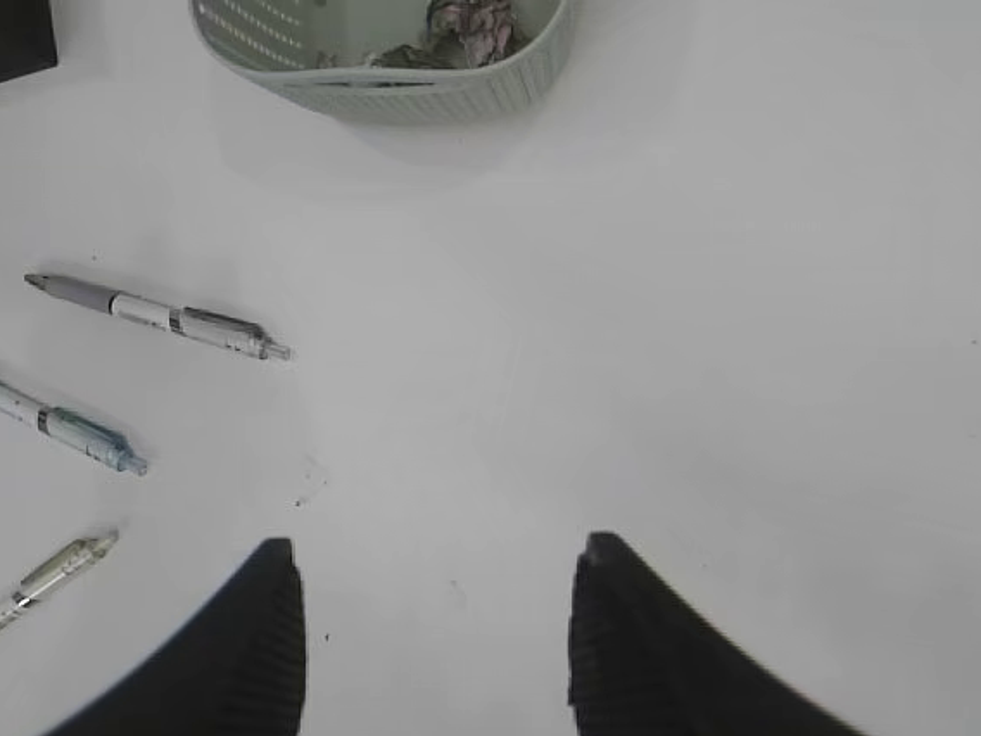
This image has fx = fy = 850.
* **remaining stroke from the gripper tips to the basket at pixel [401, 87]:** 238 mm.
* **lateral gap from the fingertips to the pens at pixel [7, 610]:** 216 mm to the left.
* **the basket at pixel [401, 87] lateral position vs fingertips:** 7 mm to the left.
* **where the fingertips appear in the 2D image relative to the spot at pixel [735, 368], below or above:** Below.
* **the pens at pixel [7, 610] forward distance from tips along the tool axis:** 261 mm.
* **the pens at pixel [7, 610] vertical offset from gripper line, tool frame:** 218 mm down.
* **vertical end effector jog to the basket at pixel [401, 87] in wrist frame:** 42 mm up.
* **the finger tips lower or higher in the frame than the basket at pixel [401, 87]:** Lower.
